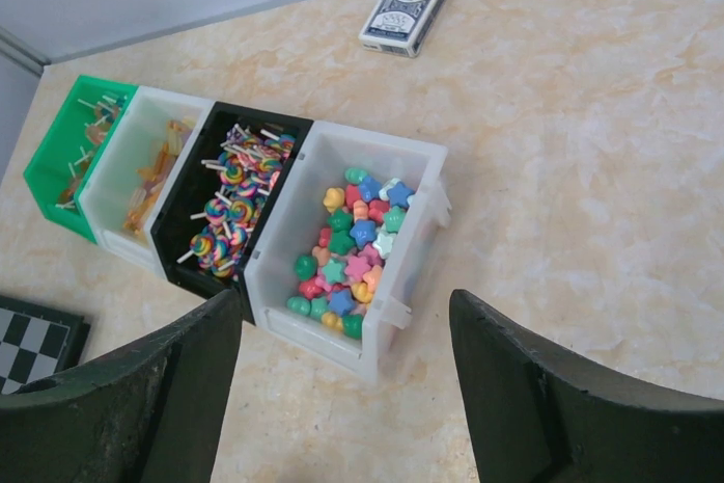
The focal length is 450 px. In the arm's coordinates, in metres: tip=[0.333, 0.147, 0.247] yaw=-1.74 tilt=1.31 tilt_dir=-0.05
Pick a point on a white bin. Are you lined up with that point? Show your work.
White bin: pixel (339, 148)
Spot straight below the gripper: (466, 376)
Offset right in the image ≈ -0.080 m
Offset up in the image ≈ 0.187 m
Image right, in the arm's axes = (cos(yaw), sin(yaw)) = (cos(-1.74), sin(-1.74)) = (-0.168, -0.986)
Image up, in the arm's axes = (-sin(yaw), cos(yaw)) = (0.986, -0.168)
Move = offset right × image right + offset up × image up = -0.080 × (-0.168, -0.986) + 0.187 × (0.986, -0.168) = (0.198, 0.047) m
Goal = tip + move = (0.333, 0.147) + (0.198, 0.047) = (0.531, 0.194) m
Length of the move = √(0.198² + 0.047²) = 0.204 m
Lined up (within 0.02 m)? 0.204 ≥ 0.02, so no
